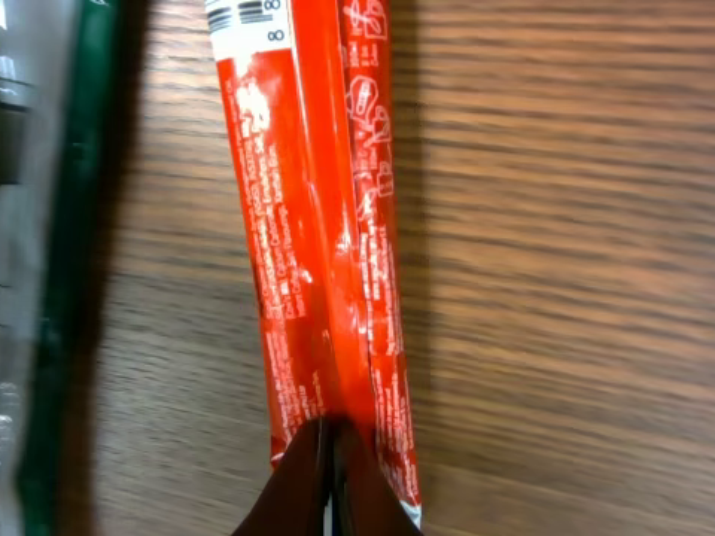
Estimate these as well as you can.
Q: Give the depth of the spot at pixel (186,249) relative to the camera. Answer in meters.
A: 0.097 meters
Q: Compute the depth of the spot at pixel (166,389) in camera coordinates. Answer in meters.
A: 0.107 meters
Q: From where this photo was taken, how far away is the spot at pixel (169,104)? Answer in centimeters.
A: 9.0 centimeters
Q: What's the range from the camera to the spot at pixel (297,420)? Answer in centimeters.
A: 9.1 centimeters
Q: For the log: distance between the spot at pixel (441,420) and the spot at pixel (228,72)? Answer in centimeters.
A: 7.6 centimeters
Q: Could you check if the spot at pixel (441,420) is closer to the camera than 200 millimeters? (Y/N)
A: Y
